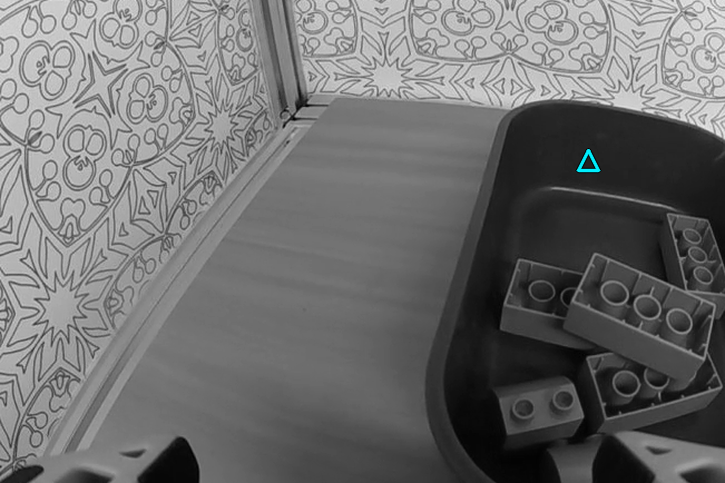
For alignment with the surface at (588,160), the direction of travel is right.
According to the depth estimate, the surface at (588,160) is 0.279m from the camera.
